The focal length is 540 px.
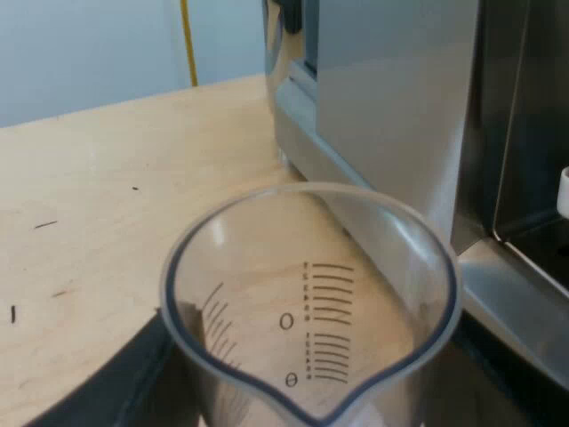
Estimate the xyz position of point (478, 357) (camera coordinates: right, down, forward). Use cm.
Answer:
(3.1, 2.2, 9.1)

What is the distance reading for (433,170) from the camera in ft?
0.649

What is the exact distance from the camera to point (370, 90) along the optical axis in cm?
22.3

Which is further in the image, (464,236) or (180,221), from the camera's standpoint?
(180,221)

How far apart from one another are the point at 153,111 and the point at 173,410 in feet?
1.167

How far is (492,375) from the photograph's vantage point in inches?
3.36

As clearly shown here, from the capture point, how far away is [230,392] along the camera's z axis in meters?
0.085

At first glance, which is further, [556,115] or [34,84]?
[34,84]

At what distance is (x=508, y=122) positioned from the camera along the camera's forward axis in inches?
7.12

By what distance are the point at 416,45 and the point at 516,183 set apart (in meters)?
0.061

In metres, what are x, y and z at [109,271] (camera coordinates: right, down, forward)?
(-0.095, 0.023, 0.283)

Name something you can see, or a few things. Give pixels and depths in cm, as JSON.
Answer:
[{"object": "pale wooden worktop", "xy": [107, 178], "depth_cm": 35.1}, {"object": "brushed-steel espresso machine", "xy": [391, 107], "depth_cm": 21.2}]

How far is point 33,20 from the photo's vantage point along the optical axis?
2.317ft

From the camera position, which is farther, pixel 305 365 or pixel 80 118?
pixel 80 118

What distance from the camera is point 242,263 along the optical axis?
0.124 meters

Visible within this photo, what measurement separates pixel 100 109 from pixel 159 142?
79 millimetres

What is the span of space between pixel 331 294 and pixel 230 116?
0.991 ft

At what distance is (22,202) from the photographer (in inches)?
13.13
